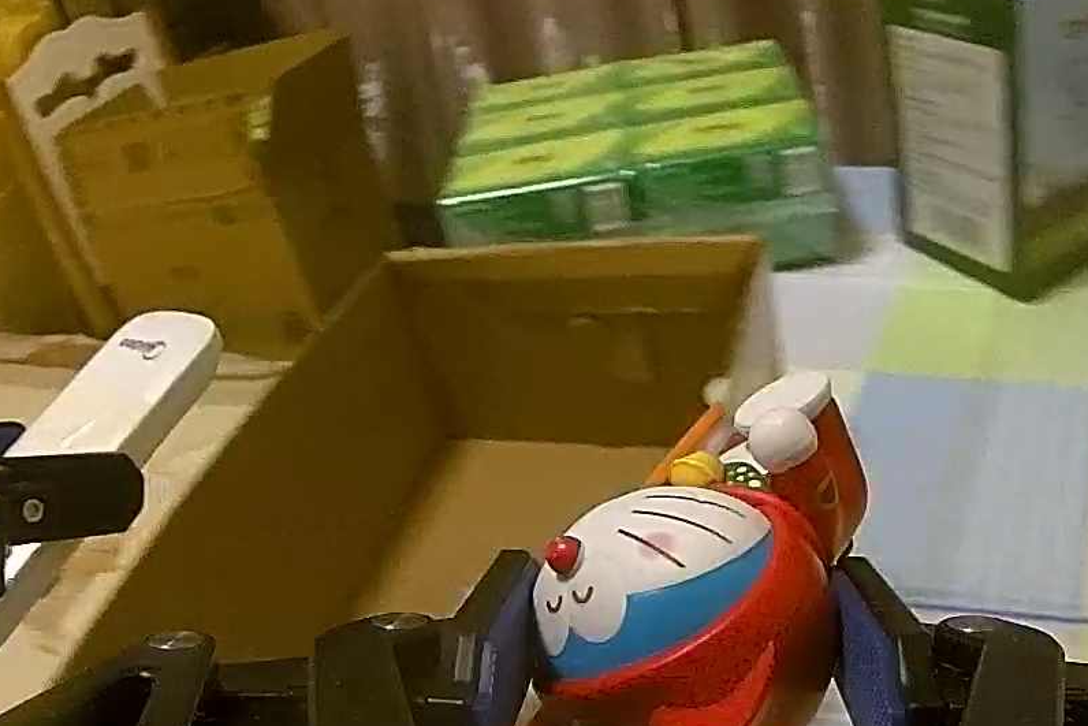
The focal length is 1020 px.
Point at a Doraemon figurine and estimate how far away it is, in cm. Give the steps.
Pixel: (682, 606)
Opposite edges: (544, 552), (828, 586)
Apparent span = √((828 − 544)² + (586 − 552)²) = 286 px
Real span ≈ 3.5 cm
Depth = focal length × real span ÷ apparent span = 1020 × 3.5 ÷ 286 = 12.5 cm
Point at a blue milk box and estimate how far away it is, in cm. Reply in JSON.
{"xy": [1062, 63], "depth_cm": 57.1}
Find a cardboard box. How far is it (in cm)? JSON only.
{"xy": [242, 205], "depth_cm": 123.8}
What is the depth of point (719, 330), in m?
0.522
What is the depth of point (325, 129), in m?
1.306
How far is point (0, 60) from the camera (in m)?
1.255
